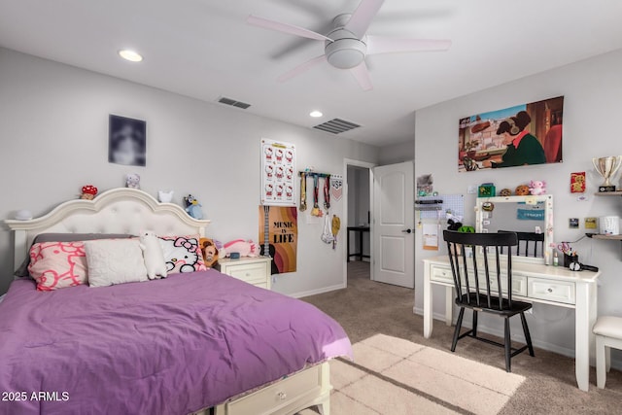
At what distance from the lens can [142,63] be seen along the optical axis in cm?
263

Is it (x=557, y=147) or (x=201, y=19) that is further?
(x=557, y=147)

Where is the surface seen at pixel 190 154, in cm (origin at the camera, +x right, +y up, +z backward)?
(-133, 59, -337)

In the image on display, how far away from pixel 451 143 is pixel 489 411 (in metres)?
2.53

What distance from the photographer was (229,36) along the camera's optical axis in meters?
2.21

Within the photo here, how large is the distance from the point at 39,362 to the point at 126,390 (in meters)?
0.30

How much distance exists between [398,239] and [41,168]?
4.50m

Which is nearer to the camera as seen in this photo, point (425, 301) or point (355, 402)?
point (355, 402)

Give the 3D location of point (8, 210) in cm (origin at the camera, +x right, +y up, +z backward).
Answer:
(-241, -2, -243)

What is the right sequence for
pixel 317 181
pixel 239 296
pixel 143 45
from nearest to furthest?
pixel 239 296
pixel 143 45
pixel 317 181

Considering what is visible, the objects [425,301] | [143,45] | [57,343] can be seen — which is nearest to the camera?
[57,343]

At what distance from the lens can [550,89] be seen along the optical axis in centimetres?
268

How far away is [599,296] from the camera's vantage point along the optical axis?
7.87ft

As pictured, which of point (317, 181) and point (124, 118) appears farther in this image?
point (317, 181)

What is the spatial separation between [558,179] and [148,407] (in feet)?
10.7

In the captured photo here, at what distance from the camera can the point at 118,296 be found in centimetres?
184

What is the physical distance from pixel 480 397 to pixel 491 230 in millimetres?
1610

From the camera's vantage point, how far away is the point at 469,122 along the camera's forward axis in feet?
10.5

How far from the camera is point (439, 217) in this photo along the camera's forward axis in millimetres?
3438

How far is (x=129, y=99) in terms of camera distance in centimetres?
298

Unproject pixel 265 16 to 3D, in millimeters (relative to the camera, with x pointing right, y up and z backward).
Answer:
(-297, 1259, -2004)

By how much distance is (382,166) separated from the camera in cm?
526

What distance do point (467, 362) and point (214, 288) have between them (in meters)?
2.03
